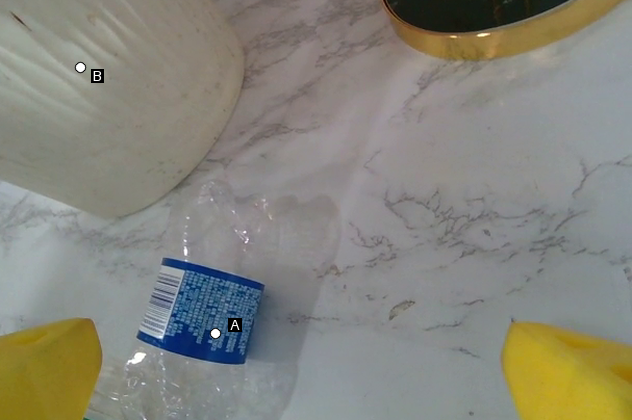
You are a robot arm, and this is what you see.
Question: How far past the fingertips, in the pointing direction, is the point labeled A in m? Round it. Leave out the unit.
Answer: 0.08

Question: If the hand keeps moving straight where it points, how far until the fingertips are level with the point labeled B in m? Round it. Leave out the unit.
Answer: 0.17

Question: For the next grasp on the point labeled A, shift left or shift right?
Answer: left

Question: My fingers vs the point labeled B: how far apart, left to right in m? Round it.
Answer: left by 0.13

